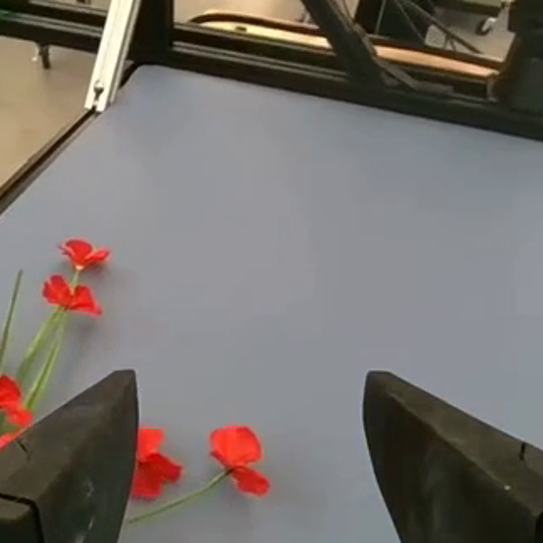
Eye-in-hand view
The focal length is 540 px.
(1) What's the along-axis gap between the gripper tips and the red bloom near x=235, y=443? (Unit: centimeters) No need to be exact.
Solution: 11 cm
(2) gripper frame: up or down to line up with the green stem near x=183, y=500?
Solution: Down
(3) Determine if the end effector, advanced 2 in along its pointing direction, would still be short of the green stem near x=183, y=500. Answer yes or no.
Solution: Yes
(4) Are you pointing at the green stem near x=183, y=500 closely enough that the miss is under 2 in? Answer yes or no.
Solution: No
